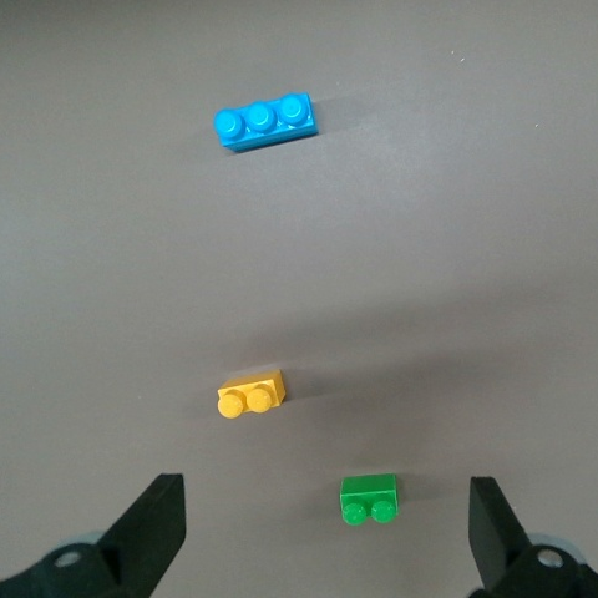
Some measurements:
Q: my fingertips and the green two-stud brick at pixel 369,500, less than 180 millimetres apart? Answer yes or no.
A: No.
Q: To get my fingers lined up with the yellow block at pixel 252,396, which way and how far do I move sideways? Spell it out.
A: Left one hundred two millimetres.
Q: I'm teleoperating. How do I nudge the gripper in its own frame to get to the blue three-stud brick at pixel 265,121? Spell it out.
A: Left eighty millimetres, up two hundred ten millimetres, forward three hundred fourteen millimetres.
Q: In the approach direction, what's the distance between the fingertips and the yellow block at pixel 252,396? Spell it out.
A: Three hundred thirty-one millimetres.
